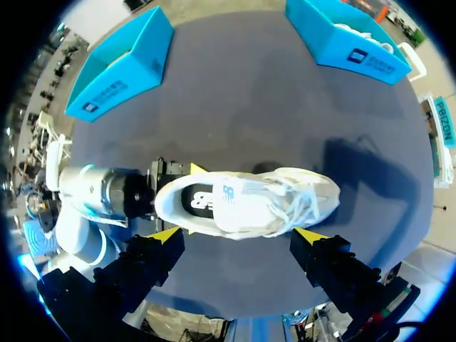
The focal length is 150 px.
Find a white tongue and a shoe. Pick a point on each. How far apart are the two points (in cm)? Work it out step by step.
White tongue: pixel (239, 208), depth ~ 17.2 cm
Shoe: pixel (263, 204), depth ~ 18.1 cm
Offset in the image plane ~ 3.0 cm
Depth offset = 18.1 - 17.2 = 0.9 cm
Distance = sqrt(offset in the image plane**2 + depth offset**2) = sqrt(3.0**2 + 0.9**2) = 3.1 cm
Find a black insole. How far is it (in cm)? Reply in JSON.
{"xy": [197, 195], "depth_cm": 24.3}
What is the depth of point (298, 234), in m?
0.093
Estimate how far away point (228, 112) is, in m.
0.284
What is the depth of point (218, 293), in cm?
27.4
